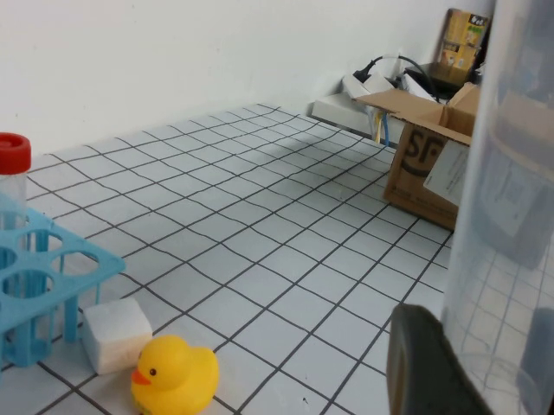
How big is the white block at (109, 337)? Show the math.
Physical size ≈ 4.2 cm
Edges: (83, 346), (149, 324)
Size in pixels = √((149 − 83)² + (346 − 324)²) = 70 px
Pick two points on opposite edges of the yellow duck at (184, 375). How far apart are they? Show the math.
Physical size ≈ 5.0 cm
Edges: (132, 375), (219, 375)
Size in pixels = 219 − 132 = 87 px
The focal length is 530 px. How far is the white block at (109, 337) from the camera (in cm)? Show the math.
Distance from the camera = focal length × physical size ÷ size in pixels = 530 × 4.2 ÷ 70 = 31.8 cm
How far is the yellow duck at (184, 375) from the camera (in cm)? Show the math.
Distance from the camera = focal length × physical size ÷ size in pixels = 530 × 5.0 ÷ 87 = 30.5 cm
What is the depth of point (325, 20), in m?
1.046
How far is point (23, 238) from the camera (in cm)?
33.2
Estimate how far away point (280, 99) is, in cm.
101.0
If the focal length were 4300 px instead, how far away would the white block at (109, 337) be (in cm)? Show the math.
Distance from the camera = focal length × physical size ÷ size in pixels = 4300 × 4.2 ÷ 70 = 258.0 cm
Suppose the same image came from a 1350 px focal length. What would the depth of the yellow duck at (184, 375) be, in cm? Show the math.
Distance from the camera = focal length × physical size ÷ size in pixels = 1350 × 5.0 ÷ 87 = 77.6 cm
